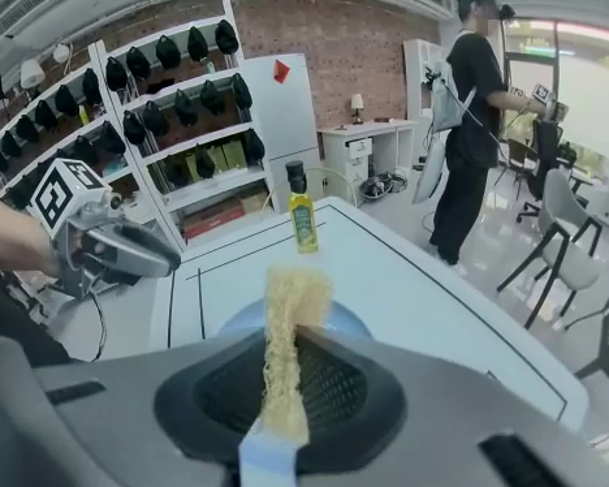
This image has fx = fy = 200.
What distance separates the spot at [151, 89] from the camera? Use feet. 3.0 ft
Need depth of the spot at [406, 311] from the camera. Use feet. 1.0 ft
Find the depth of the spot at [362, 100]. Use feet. 7.1 ft
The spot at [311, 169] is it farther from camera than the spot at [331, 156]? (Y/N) N
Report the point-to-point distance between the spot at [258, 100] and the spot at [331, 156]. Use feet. 3.8 ft
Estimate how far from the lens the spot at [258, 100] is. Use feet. 4.2 ft
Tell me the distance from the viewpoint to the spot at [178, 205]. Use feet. 4.8 ft
